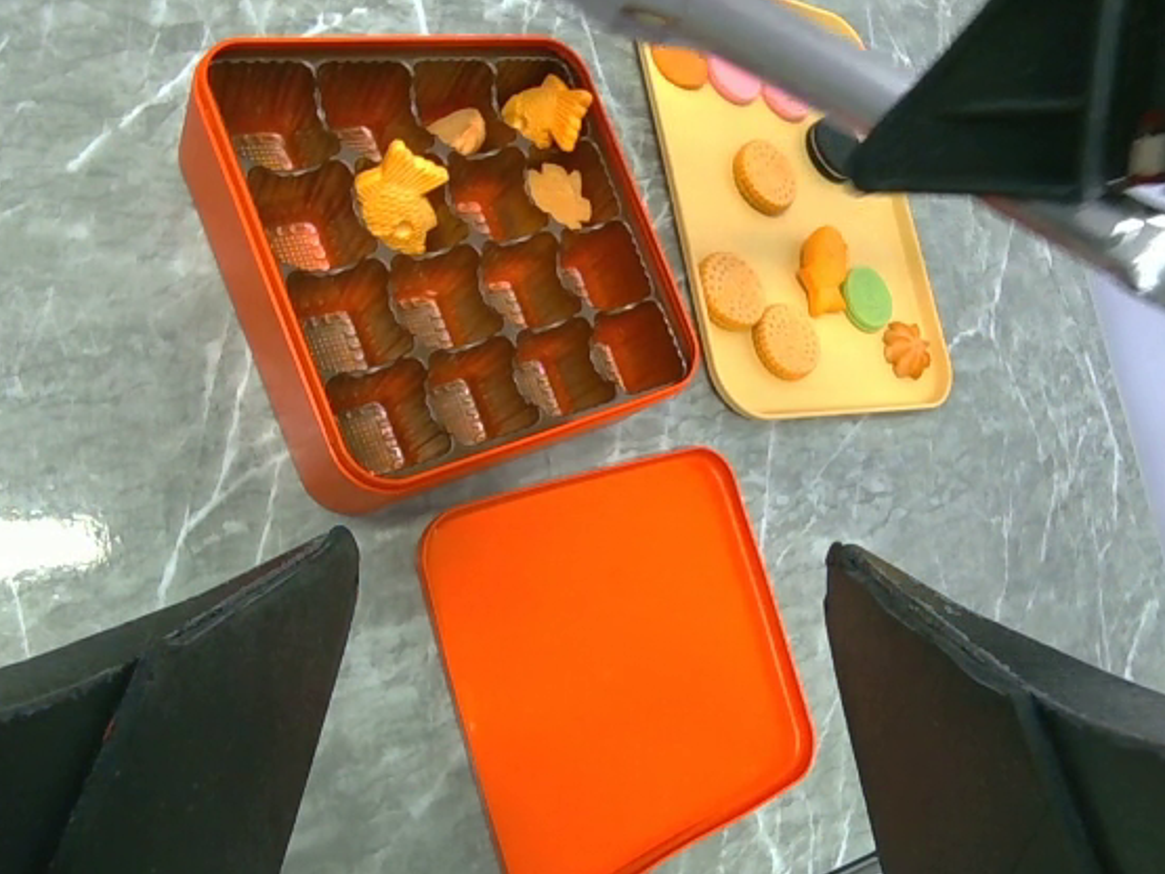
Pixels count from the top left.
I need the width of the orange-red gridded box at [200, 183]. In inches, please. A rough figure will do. 8 in.
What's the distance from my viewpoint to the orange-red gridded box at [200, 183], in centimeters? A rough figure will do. 33 cm.
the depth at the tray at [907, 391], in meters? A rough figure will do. 0.57 m.
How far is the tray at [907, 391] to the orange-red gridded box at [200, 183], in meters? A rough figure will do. 0.45 m.
